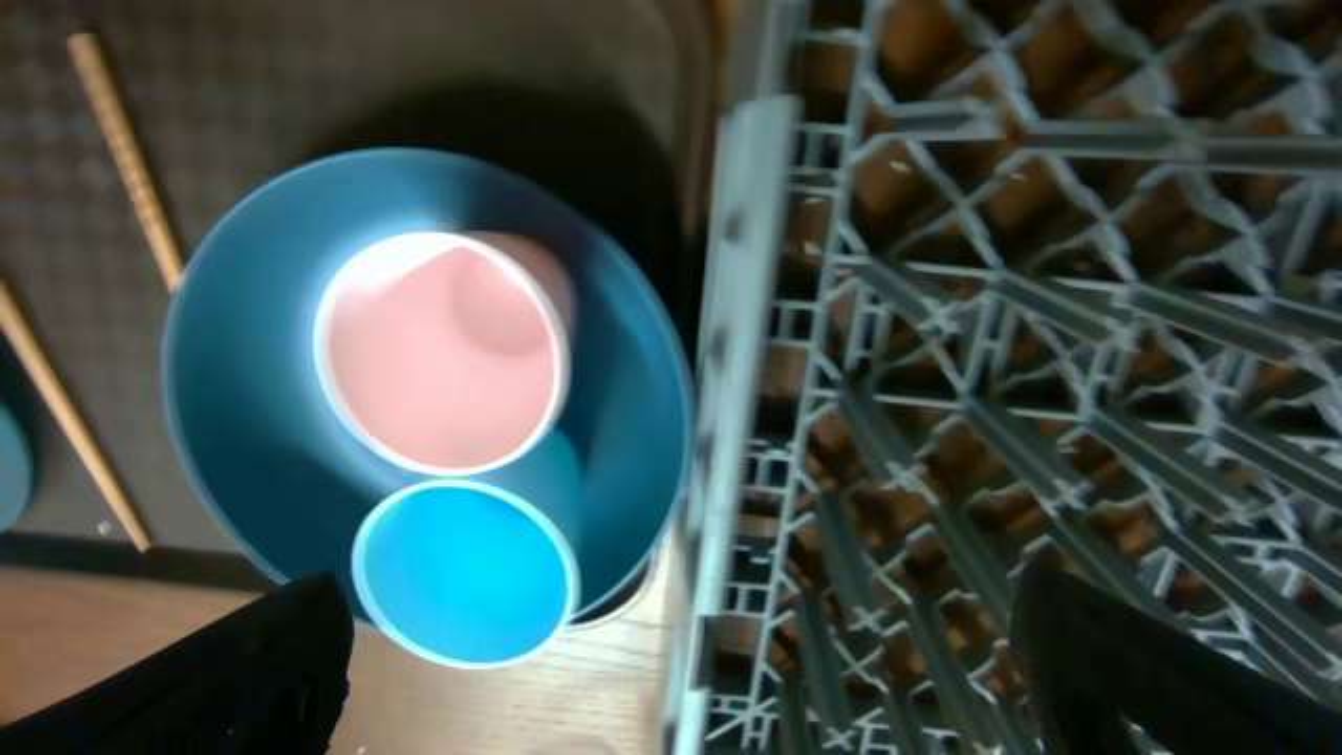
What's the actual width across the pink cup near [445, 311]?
7.7 cm

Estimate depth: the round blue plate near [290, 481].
29.5 cm

